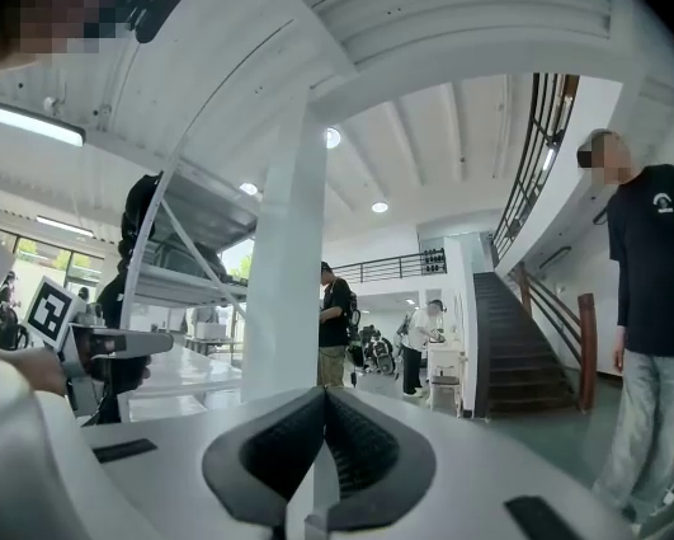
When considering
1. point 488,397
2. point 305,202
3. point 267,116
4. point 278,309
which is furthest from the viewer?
point 488,397

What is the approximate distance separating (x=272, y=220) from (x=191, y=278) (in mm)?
418

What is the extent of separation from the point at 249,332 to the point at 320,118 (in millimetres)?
1375

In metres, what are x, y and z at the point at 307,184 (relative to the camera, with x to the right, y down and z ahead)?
(-0.143, -0.428, 0.916)

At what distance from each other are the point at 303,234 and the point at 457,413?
2667 mm

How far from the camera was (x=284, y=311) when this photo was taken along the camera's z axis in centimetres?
68.4

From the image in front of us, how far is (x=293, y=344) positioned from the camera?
0.698m

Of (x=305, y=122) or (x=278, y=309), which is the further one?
(x=305, y=122)

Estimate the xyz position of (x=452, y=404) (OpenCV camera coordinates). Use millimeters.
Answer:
(1672, 1874, 2108)

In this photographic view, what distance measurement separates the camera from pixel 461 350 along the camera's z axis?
2.252 meters

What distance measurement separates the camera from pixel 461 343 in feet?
8.143

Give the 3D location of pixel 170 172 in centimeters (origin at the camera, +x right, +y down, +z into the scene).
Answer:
(-62.2, -38.7, 54.4)

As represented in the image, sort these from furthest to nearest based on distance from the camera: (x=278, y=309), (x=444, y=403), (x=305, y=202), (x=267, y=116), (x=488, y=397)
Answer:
(x=444, y=403) > (x=488, y=397) > (x=267, y=116) > (x=305, y=202) > (x=278, y=309)

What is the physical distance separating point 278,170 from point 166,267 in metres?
0.707

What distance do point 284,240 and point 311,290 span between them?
0.819 feet

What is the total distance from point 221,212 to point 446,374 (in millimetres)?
3096

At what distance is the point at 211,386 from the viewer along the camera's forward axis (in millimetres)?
606

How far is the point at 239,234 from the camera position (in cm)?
115.6

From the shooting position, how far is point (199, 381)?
59.6 centimetres

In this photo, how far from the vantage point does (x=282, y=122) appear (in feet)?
3.569

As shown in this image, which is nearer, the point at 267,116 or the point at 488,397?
the point at 267,116

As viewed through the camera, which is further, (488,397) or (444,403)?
(444,403)

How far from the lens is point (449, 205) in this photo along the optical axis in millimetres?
6341
